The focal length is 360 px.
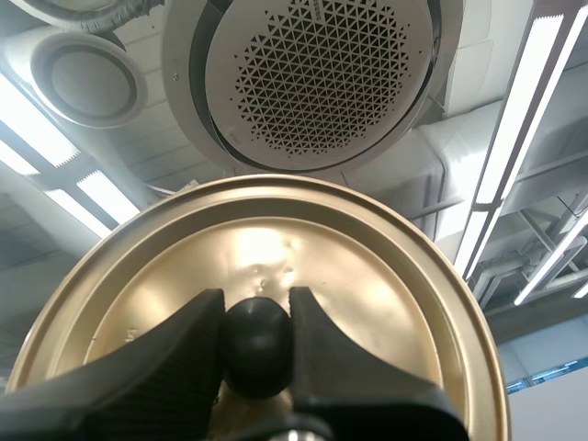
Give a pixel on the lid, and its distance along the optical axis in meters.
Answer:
(386, 277), 0.144 meters

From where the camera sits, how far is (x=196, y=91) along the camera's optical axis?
1.163 m

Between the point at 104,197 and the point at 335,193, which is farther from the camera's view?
the point at 104,197

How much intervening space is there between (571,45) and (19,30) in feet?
6.254

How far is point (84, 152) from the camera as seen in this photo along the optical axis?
4.219 feet

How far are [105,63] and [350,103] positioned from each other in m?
0.825

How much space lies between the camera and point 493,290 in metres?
4.874

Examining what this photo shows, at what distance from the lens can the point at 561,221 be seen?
13.464ft

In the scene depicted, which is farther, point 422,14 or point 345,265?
point 422,14

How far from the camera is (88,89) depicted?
1.144 m

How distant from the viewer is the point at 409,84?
133.4cm

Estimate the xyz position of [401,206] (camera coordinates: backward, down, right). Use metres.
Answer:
(-2.280, -0.085, 0.640)

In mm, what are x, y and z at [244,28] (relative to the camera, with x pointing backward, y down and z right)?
(-1024, -551, -161)

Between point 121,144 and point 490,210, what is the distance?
8.307 ft

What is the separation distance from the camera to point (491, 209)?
224.7 cm

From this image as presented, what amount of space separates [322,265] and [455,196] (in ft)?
7.876

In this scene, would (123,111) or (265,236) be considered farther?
(123,111)

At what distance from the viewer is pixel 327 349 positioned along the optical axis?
0.230ft
